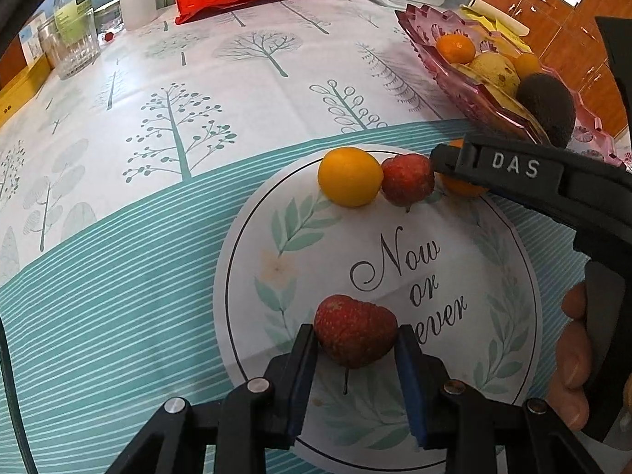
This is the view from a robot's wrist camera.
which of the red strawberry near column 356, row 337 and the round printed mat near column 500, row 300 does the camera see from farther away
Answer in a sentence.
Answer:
The round printed mat, it's more distant.
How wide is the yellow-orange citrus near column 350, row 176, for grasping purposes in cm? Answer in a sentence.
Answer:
My estimate is 3.4 centimetres.
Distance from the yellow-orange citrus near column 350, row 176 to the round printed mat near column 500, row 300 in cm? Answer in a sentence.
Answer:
The distance is about 11.8 centimetres.
